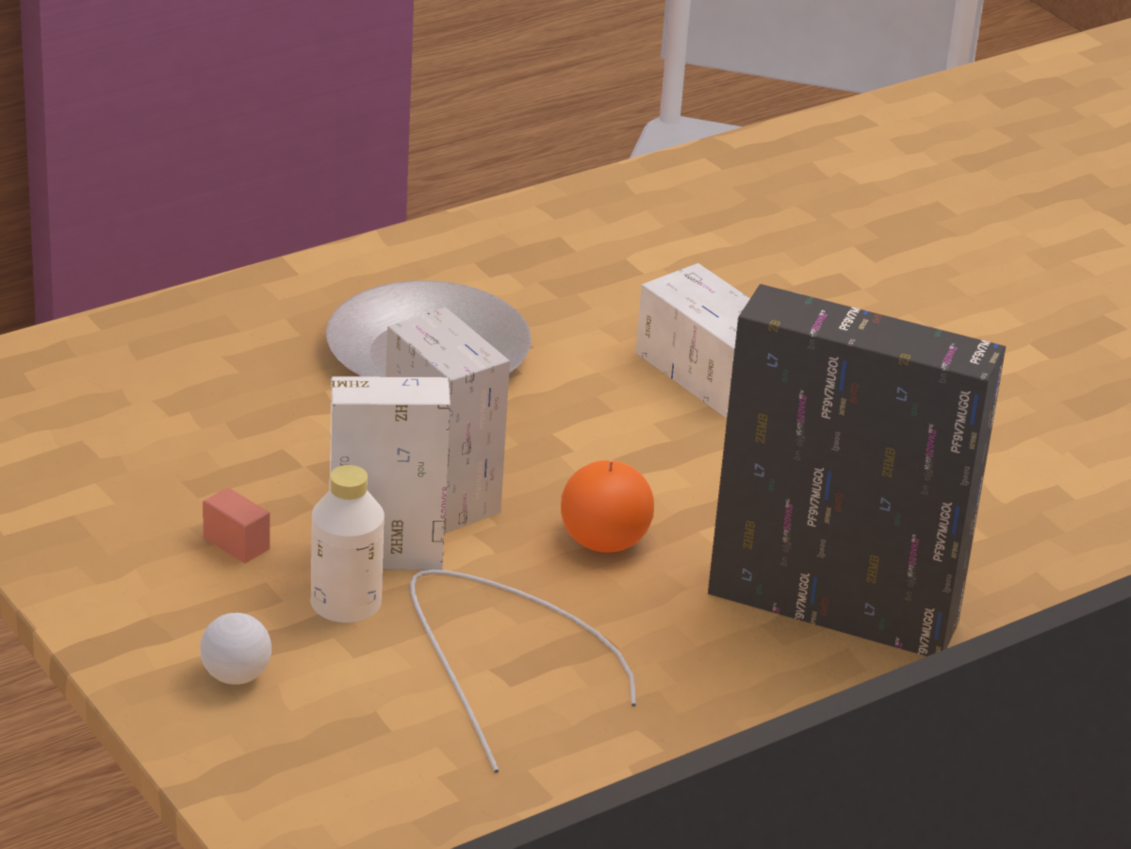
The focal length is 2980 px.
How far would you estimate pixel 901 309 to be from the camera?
290.7 cm

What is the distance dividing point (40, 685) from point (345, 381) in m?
1.44

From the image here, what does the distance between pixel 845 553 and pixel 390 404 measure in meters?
0.39

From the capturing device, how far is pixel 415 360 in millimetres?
2513

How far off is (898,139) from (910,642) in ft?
2.89

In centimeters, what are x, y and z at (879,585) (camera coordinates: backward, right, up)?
(-244.2, 25.8, -13.2)

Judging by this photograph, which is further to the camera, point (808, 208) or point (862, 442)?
point (808, 208)

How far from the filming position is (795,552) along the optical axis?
2.46m

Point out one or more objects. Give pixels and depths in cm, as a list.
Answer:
- box (398, 458): 245.1 cm

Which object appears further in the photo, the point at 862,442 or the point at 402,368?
the point at 402,368

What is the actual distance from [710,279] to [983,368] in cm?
51.4

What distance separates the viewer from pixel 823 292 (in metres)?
2.92

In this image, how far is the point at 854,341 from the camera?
2337 millimetres

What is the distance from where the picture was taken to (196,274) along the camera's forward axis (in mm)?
4403

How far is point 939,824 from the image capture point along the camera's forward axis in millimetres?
2178

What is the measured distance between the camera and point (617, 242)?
9.775 feet

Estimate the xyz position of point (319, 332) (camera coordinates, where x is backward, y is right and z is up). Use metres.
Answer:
(-2.812, -0.232, 0.087)

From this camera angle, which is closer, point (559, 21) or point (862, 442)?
point (862, 442)
